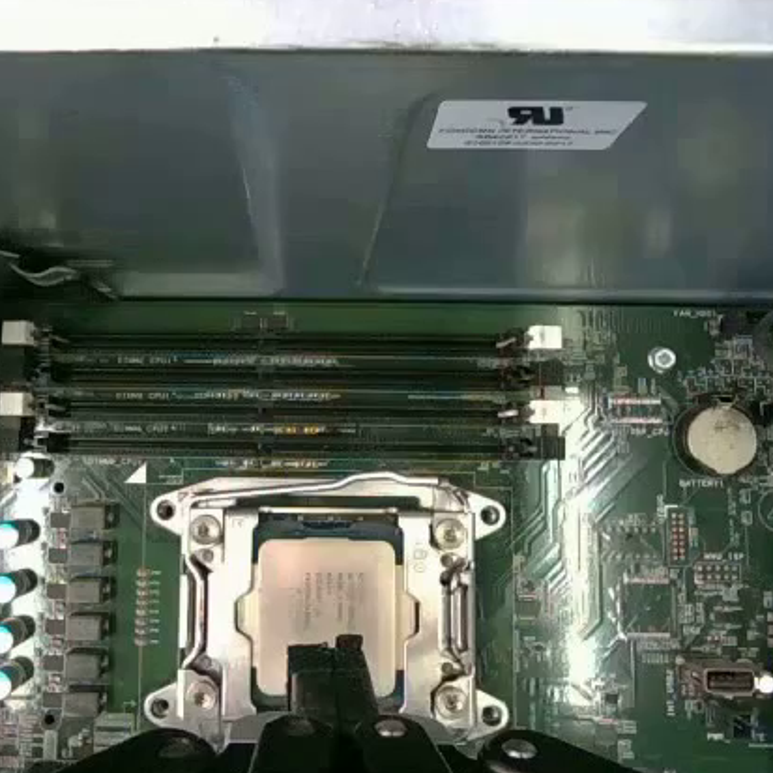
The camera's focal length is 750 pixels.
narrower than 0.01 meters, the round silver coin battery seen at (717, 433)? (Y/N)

N

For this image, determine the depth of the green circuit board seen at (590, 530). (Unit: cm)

21.5

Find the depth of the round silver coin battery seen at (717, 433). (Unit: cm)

21.3

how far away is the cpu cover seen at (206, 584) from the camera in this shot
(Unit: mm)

210

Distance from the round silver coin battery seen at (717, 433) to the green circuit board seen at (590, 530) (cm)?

4.6

